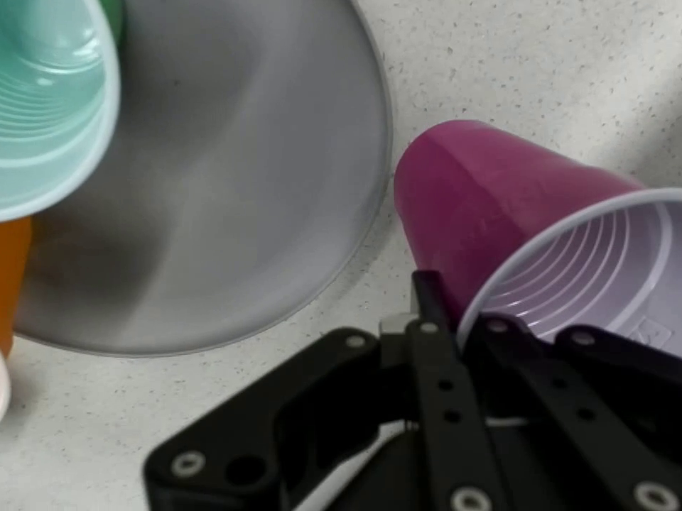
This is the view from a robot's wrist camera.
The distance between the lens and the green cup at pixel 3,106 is 19.6 cm.
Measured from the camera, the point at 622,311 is 17.8 cm away.
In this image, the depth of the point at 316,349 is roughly 11.6 cm.
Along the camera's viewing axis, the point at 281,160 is 28.4 cm out.
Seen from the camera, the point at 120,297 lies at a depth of 31.5 cm.
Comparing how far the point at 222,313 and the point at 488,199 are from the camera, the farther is the point at 222,313.
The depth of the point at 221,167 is 28.1 cm.
